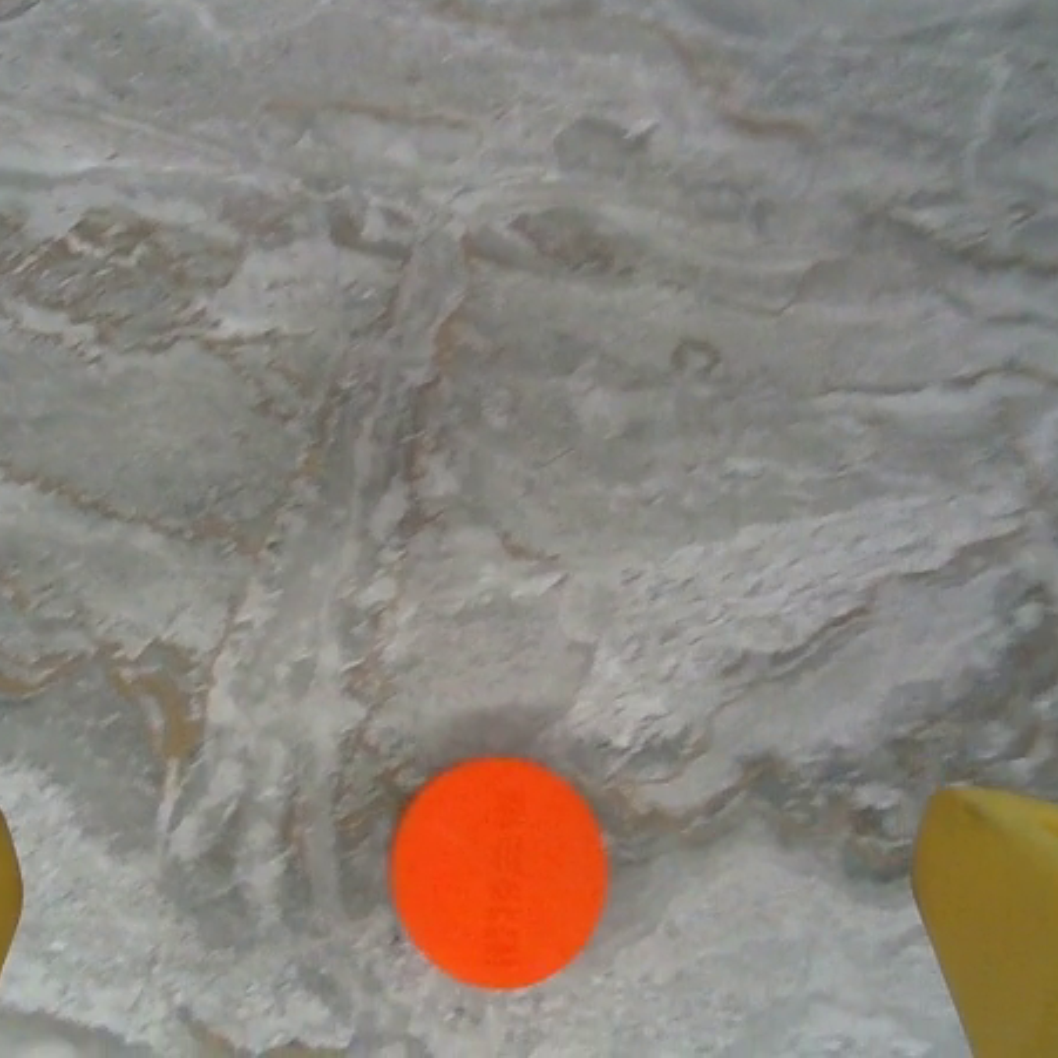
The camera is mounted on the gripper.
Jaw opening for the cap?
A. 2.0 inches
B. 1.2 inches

A. 2.0 inches

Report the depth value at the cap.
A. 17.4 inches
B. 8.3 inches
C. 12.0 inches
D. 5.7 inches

B. 8.3 inches

